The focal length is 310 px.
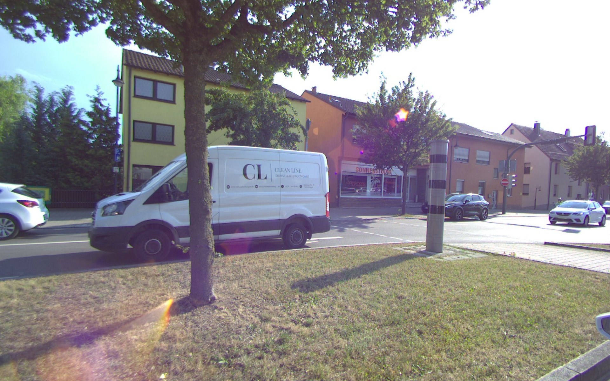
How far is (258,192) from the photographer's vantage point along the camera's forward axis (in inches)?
286

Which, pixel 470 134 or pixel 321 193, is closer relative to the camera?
pixel 321 193

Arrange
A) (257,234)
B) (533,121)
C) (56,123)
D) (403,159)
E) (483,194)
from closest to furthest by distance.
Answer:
(257,234) → (56,123) → (403,159) → (483,194) → (533,121)

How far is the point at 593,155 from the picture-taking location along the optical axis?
33180 mm

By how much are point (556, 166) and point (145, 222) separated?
1882 inches

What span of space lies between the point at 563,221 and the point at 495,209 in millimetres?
9479

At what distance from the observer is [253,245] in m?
7.75

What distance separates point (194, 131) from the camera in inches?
132

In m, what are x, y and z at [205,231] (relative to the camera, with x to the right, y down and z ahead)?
(-1.12, 0.41, 3.45)

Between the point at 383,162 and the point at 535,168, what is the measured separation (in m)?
29.6

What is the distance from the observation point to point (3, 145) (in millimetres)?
14188

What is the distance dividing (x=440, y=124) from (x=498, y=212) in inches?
407

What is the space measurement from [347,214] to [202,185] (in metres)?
15.2

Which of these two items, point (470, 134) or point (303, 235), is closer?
point (303, 235)

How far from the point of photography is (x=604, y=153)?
113ft

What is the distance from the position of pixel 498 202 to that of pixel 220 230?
117 feet

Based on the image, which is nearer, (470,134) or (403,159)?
(403,159)

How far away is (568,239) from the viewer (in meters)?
10.2

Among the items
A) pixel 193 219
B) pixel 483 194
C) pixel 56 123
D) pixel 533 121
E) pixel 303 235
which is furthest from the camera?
pixel 533 121

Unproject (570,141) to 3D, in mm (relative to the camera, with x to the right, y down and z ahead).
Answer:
(36423, -6897, 43374)

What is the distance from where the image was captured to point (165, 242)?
6.24m

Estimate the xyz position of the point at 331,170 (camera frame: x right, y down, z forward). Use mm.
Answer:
(666, -591, 8492)

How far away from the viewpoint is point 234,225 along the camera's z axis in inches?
273
